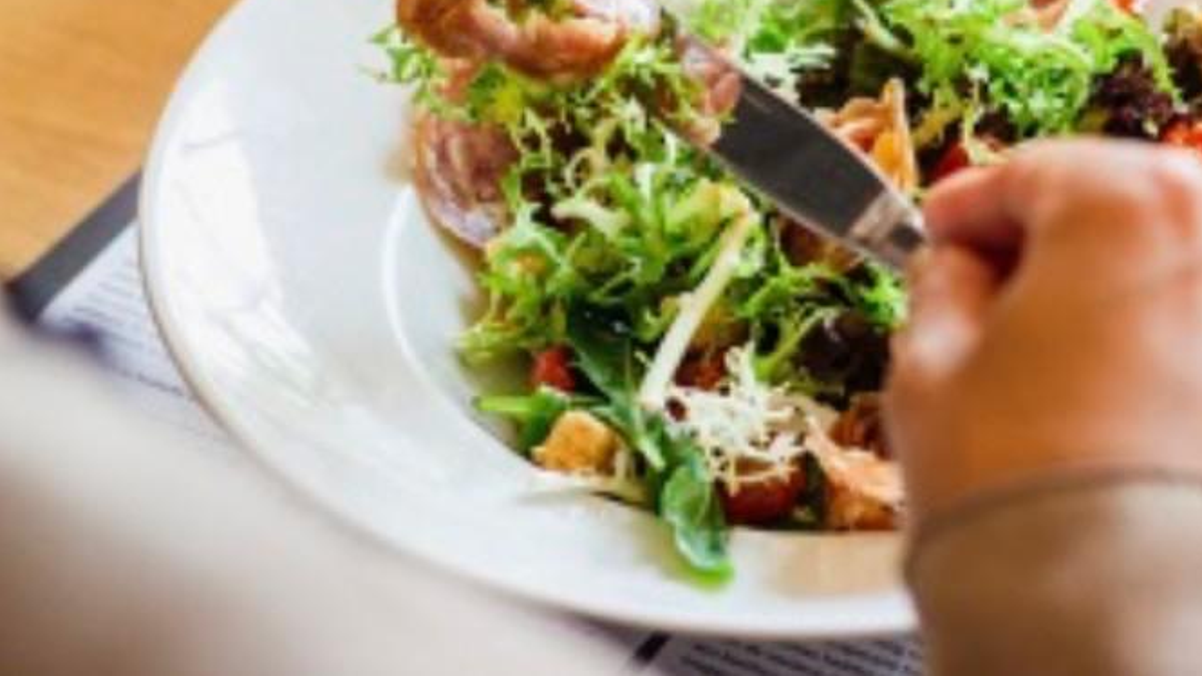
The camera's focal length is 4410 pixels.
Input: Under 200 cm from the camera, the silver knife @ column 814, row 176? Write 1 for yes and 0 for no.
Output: 1
